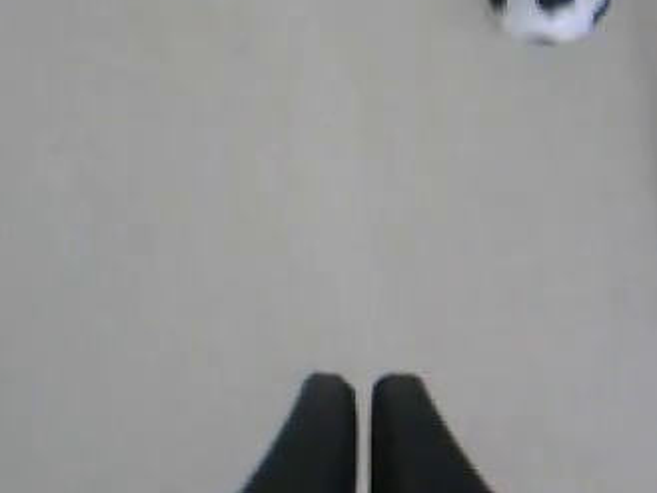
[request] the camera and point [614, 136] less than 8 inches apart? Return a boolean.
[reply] false
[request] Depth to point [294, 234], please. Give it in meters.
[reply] 0.252 meters
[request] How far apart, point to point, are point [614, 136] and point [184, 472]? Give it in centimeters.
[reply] 16.8 centimeters
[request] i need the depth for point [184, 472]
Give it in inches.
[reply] 9.4 inches
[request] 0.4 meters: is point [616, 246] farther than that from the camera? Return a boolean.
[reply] false
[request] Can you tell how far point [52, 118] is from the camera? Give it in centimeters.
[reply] 22.2 centimeters
